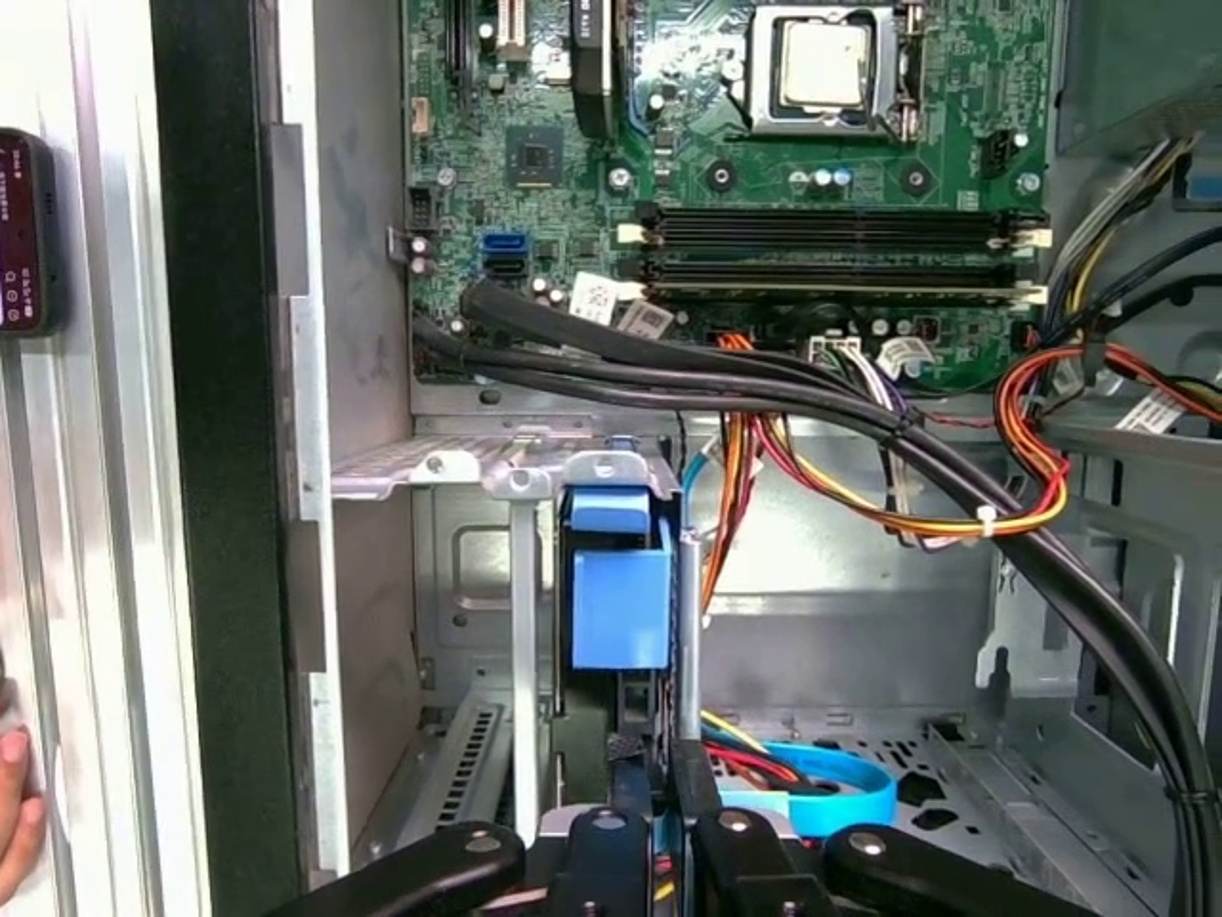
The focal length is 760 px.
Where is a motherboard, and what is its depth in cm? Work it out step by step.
Location: (791, 176)
Endpoints: (409, 194), (1041, 194)
Size in the image = 1041 − 409 = 632 px
Real size ≈ 24.3 cm
Distance from the camera = focal length × real size ÷ size in the image = 760 × 24.3 ÷ 632 = 29.2 cm
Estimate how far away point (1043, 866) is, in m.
0.232
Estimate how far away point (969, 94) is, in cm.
28.5
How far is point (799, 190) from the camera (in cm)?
28.8
